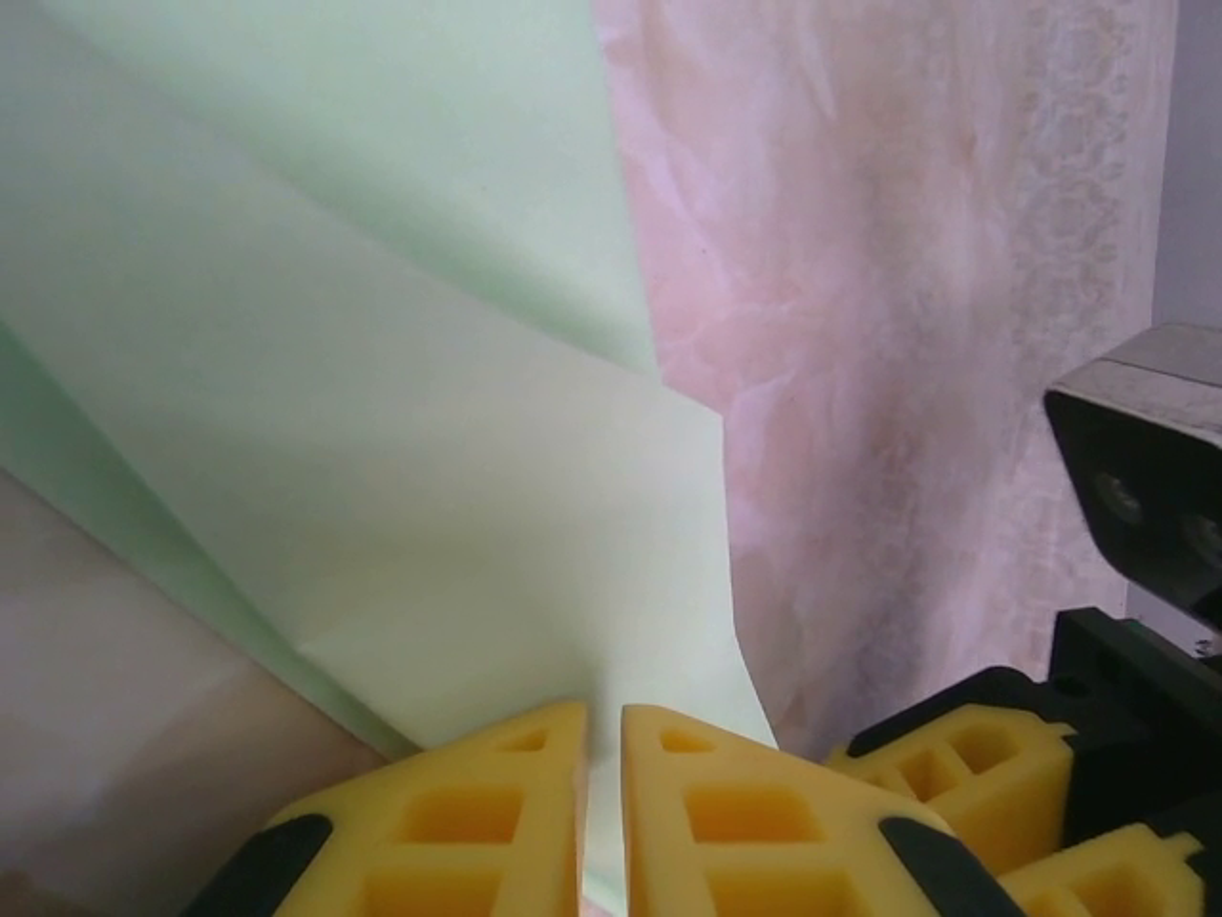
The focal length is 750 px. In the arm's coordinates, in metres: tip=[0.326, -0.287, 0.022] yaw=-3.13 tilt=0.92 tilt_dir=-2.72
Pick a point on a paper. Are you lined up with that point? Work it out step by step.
Paper: pixel (468, 514)
Spot straight below the gripper: (555, 718)
Offset right in the image: about -0.017 m
Offset up in the image: about 0.030 m
Image right, in the arm's axes = (cos(yaw), sin(yaw)) = (cos(-3.13), sin(-3.13)) = (-1.000, -0.012)
Image up, in the arm's axes = (-sin(yaw), cos(yaw)) = (0.012, -1.000)
Move = offset right * image right + offset up * image up = -0.017 * (-1.000, -0.012) + 0.030 * (0.012, -1.000) = (0.017, -0.030) m
Target = tip + move = (0.326, -0.287) + (0.017, -0.030) = (0.343, -0.317) m
Distance to move = sqrt(0.017^2 + (-0.030)^2) = 0.034 m
Lined up (within 0.02 m)? 0.034 >= 0.02, so no
